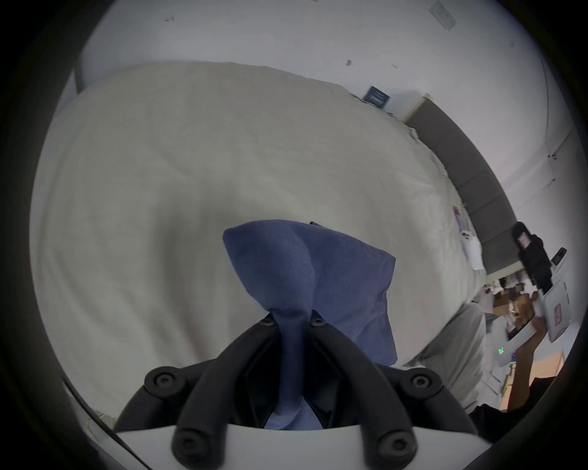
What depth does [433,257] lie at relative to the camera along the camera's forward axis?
36.8 centimetres

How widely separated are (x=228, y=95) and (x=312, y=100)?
0.943ft

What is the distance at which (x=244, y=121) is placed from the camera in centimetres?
29.3

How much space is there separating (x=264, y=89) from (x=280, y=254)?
21.22 inches

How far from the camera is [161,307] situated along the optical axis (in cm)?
14.1

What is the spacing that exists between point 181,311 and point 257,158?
245 mm

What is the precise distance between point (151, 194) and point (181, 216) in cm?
6.2

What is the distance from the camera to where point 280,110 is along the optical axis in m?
0.358

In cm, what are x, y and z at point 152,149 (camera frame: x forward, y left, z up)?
(19.8, 23.4, 14.2)

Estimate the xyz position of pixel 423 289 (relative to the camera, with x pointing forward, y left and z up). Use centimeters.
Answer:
(30.7, -28.9, -12.0)

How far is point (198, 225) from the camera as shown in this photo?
0.629 ft

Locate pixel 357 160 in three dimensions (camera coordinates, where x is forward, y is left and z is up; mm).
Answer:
(382, -155, 183)

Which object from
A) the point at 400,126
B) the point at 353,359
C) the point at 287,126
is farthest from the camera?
the point at 400,126

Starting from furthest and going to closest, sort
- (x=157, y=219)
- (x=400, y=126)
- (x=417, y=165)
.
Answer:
(x=400, y=126) → (x=417, y=165) → (x=157, y=219)

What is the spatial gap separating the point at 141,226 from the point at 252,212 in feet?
0.491

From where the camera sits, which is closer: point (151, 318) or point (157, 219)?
point (151, 318)

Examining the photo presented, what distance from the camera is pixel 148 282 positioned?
0.474 feet

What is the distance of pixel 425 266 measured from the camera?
1.109ft

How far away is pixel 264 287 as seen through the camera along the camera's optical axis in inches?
4.31

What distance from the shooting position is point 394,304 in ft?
0.857

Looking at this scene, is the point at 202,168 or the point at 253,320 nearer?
the point at 253,320

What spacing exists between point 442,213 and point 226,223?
0.715 metres
